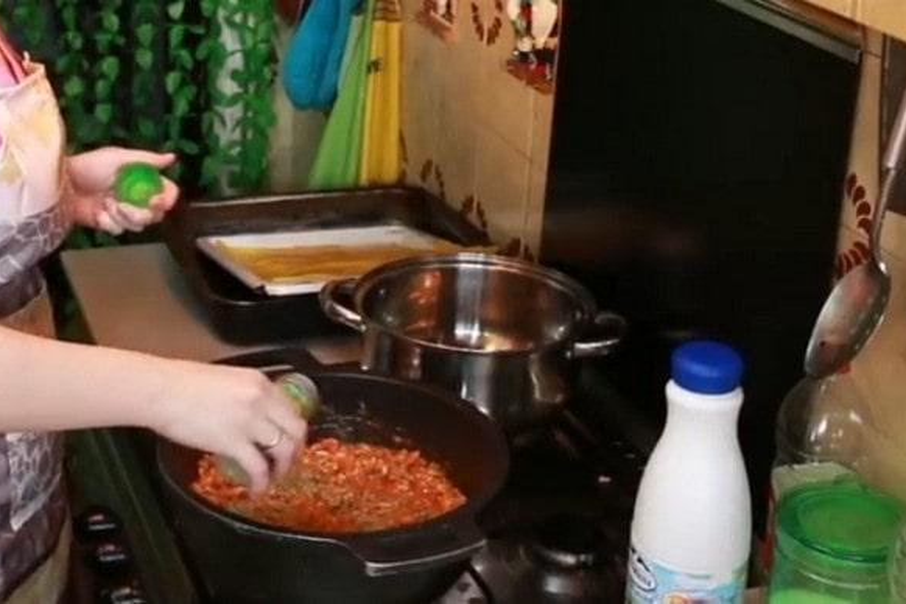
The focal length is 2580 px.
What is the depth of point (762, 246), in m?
2.50
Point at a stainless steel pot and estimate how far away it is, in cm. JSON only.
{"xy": [477, 329], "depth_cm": 286.1}
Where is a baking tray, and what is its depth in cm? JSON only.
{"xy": [291, 218], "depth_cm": 323.0}
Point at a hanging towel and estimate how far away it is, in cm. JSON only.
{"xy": [346, 120], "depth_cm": 344.4}
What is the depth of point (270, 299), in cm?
292.3
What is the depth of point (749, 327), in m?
2.52
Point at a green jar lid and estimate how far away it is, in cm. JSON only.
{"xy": [839, 526], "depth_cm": 228.2}
